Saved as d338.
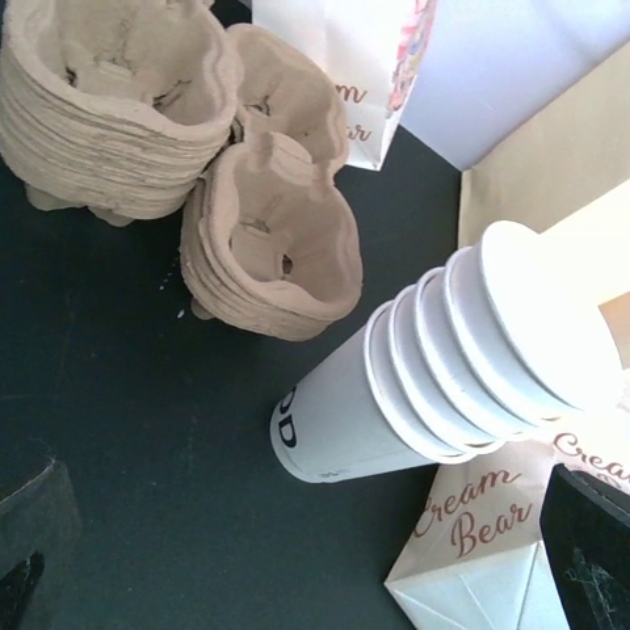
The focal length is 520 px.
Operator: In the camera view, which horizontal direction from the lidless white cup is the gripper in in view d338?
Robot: left
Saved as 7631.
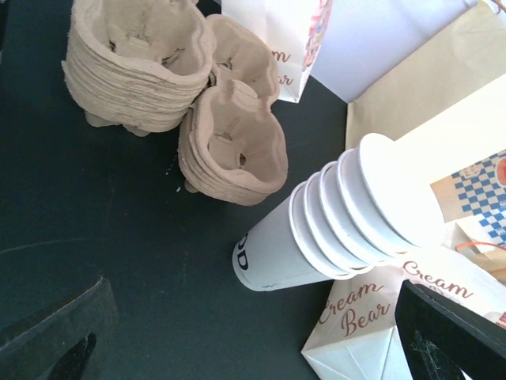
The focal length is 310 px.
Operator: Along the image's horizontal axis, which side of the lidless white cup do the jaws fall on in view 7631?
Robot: left
